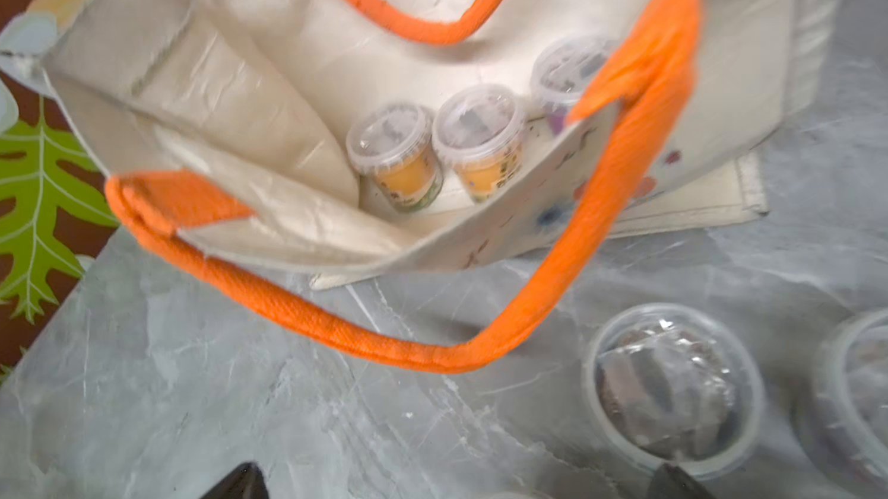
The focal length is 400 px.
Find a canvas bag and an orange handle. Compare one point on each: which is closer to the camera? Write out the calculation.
Canvas bag: pixel (225, 57), depth ≈ 21.3 cm
Orange handle: pixel (418, 30), depth ≈ 29.3 cm
Compare the depths: 21.3 < 29.3
Closer to the camera: canvas bag
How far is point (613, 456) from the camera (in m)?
0.219
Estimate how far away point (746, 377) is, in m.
0.161
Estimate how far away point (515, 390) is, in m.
0.253
